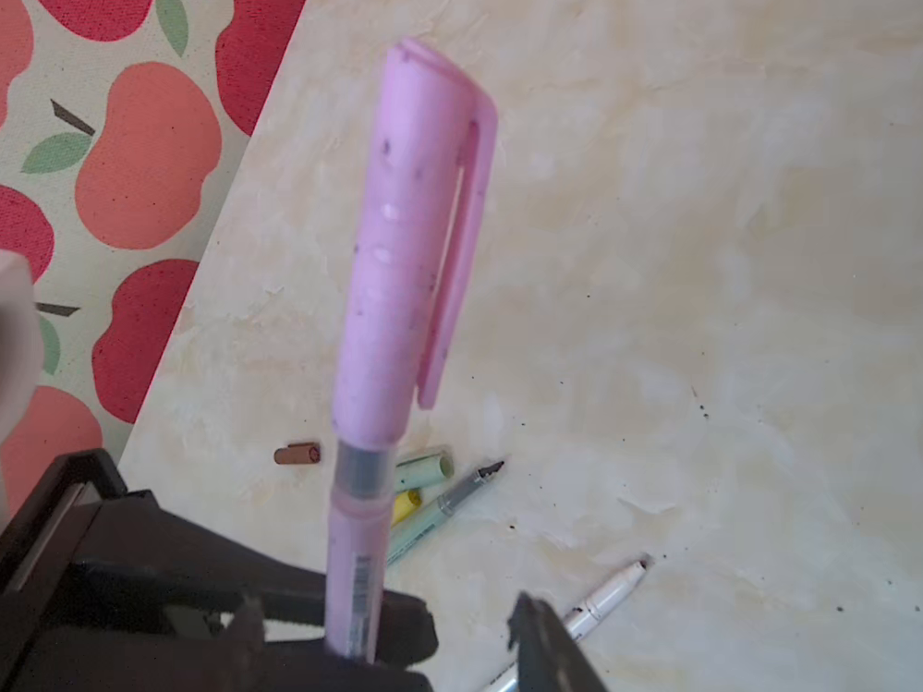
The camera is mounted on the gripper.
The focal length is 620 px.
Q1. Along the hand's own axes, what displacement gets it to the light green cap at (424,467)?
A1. 0.024 m to the right, 0.159 m down, 0.207 m forward

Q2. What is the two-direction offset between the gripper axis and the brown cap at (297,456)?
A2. 0.060 m to the left, 0.211 m down

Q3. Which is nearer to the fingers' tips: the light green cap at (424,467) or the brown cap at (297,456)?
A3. the light green cap

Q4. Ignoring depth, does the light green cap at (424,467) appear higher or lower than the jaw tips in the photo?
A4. higher

